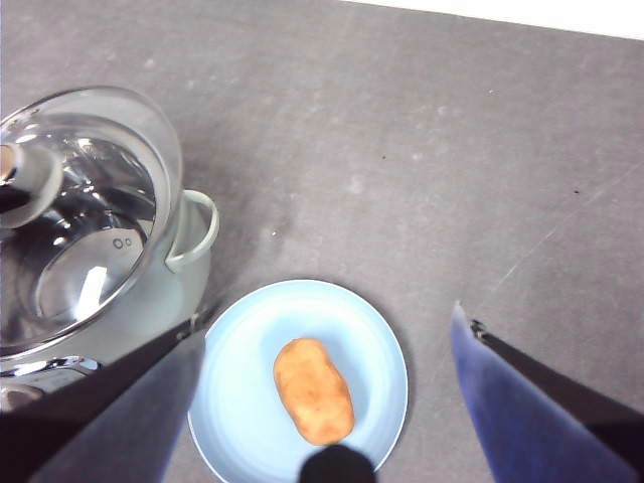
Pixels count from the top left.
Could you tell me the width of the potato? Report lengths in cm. Approx. 5.3 centimeters
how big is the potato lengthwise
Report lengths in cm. Approx. 9.0 centimeters
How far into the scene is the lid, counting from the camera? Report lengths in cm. Approx. 44.0 centimeters
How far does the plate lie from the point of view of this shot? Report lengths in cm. Approx. 41.1 centimeters
